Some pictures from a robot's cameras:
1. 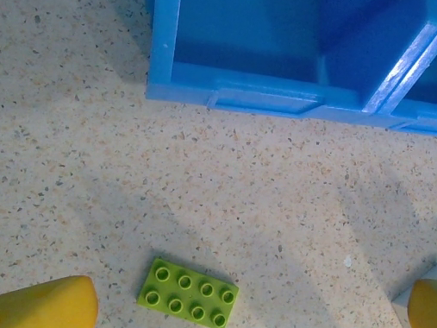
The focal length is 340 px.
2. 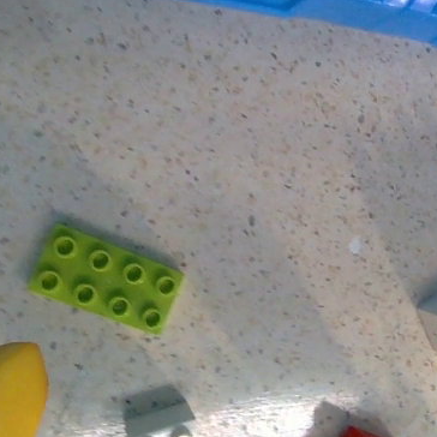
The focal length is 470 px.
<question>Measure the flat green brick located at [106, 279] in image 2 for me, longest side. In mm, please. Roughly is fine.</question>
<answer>63 mm.</answer>
